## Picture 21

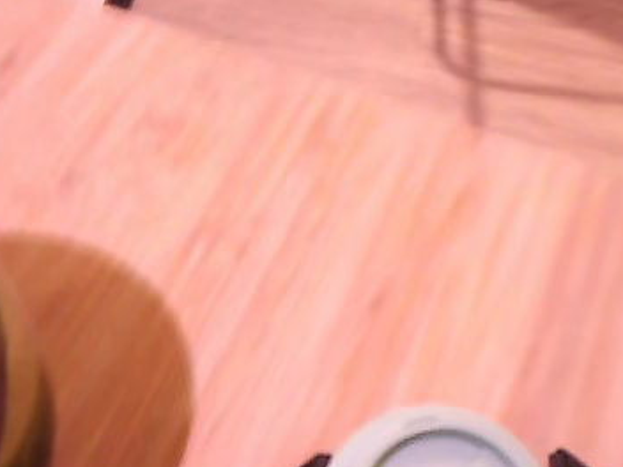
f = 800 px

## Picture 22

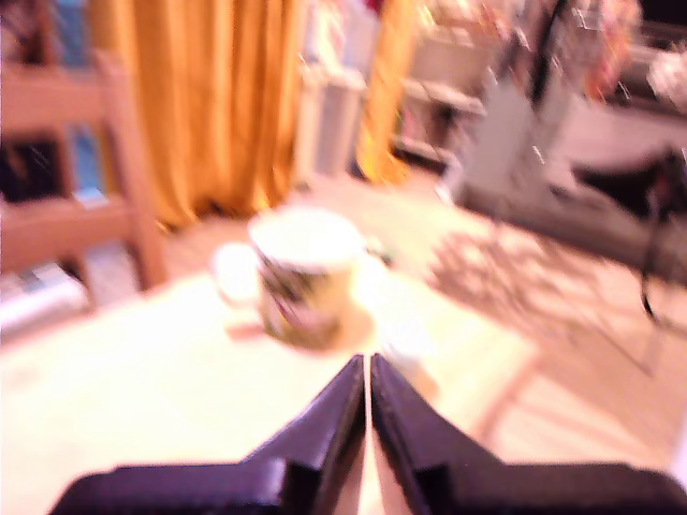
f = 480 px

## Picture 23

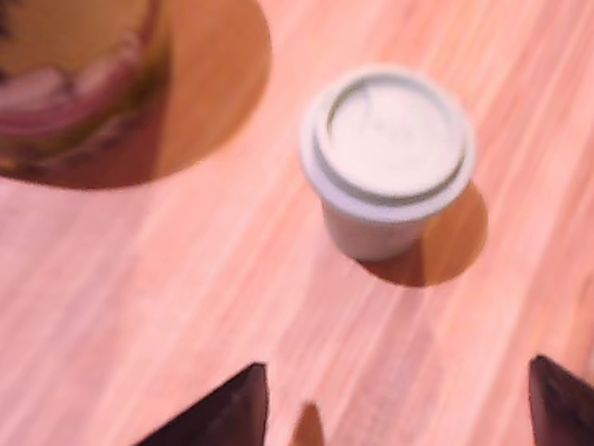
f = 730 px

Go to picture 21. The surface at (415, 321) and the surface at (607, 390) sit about 44 mm from each other.
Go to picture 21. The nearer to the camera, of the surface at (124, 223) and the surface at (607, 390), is the surface at (607, 390).
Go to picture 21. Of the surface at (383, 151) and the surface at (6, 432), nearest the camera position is the surface at (6, 432).
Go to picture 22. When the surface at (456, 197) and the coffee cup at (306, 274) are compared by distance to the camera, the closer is the coffee cup at (306, 274).
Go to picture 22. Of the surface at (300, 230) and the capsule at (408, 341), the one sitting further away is the surface at (300, 230).
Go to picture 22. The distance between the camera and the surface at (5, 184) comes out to 1158 mm.
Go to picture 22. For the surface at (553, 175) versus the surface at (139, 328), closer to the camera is the surface at (139, 328).
